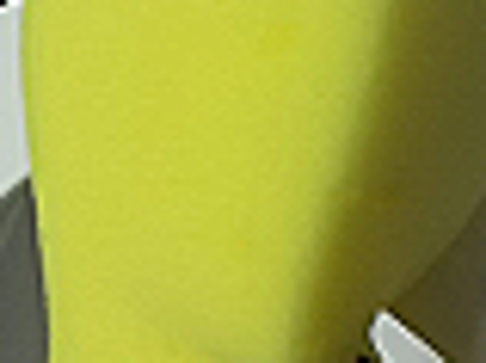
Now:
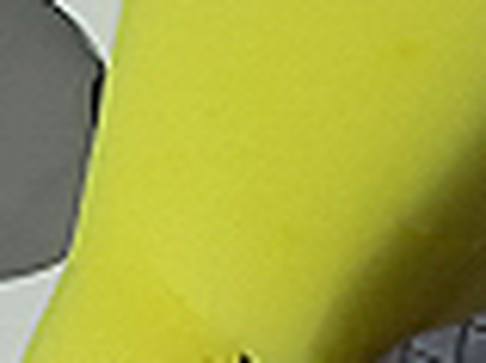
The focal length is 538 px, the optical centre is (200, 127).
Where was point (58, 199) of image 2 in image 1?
out of view
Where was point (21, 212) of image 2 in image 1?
out of view
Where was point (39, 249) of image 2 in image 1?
out of view
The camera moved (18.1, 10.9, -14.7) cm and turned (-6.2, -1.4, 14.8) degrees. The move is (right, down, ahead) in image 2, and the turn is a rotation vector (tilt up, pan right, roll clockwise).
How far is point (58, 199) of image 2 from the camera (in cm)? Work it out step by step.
Match in image 1: out of view, so can't triangulate
Estimated depth: about 49.6 cm
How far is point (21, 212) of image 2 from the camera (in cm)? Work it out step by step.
Match in image 1: out of view, so can't triangulate
Estimated depth: about 49.1 cm
